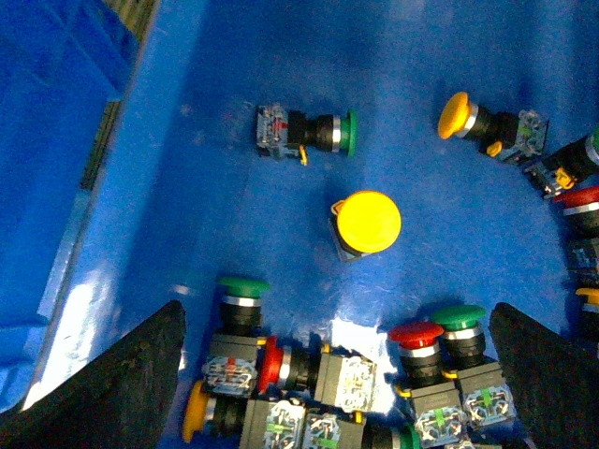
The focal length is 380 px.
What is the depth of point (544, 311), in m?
0.27
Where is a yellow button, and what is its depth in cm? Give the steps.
Location: (369, 223)
Edges: (336, 222), (401, 222)
Apparent span = 401 - 336 = 65 px
True span ≈ 3.6 cm
Distance = focal length × true span / apparent span = 380 × 3.6 / 65 = 21.0 cm
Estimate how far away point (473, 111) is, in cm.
26.6
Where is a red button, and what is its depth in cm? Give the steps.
Location: (416, 333)
Edges: (390, 340), (443, 331)
Apparent span = √((443 - 390)² + (340 - 331)²) = 54 px
True span ≈ 3.4 cm
Distance = focal length × true span / apparent span = 380 × 3.4 / 54 = 23.9 cm
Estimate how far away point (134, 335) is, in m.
0.08
